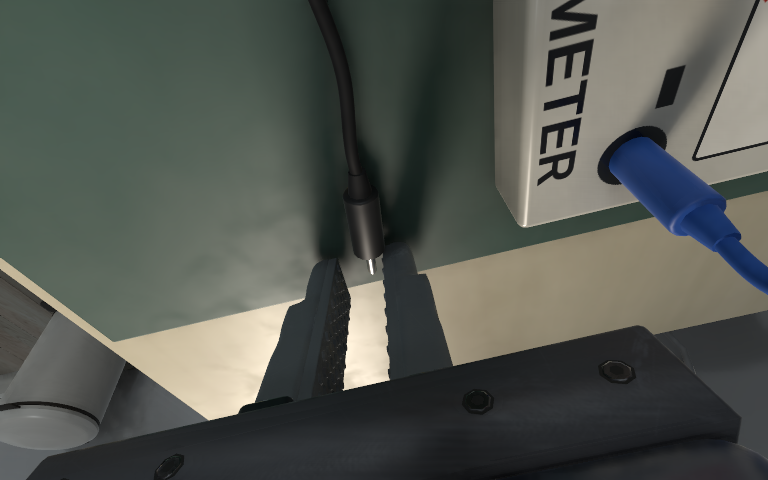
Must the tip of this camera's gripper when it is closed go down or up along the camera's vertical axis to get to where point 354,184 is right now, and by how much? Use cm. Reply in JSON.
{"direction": "up", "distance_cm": 3.1}

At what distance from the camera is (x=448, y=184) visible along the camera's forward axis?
0.135 metres

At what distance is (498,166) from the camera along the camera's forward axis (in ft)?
0.408

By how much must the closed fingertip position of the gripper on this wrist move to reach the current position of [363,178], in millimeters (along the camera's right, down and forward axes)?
(1, -32, -36)

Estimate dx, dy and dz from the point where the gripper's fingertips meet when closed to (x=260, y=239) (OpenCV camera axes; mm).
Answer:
(-39, -13, -13)

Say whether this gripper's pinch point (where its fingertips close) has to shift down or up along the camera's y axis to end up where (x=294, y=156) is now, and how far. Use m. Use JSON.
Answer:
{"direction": "up", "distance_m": 0.040}

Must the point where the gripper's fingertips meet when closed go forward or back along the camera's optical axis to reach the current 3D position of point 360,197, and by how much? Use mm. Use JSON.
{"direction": "back", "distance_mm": 33}

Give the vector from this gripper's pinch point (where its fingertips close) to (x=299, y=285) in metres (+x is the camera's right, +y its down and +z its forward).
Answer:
(-0.028, 0.006, 0.006)

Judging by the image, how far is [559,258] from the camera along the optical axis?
0.182 metres

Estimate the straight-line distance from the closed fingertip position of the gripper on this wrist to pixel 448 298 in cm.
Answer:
5.7

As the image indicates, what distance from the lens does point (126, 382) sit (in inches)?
51.69

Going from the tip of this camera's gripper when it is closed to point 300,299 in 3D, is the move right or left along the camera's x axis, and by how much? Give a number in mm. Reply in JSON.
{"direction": "left", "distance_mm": 32}

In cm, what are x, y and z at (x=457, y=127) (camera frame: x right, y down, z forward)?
(2.3, -3.5, 12.0)

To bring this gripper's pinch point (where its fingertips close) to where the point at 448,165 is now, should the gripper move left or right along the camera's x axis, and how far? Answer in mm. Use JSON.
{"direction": "right", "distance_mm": 29}

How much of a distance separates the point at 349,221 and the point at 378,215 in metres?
0.010

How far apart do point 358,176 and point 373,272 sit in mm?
46

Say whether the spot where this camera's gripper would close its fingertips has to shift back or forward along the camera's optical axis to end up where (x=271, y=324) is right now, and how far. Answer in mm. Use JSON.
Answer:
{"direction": "forward", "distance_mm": 35}

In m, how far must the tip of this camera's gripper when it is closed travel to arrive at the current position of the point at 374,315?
0.048

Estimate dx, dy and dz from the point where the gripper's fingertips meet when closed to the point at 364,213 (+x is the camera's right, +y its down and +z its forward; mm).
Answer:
(1, -22, -31)
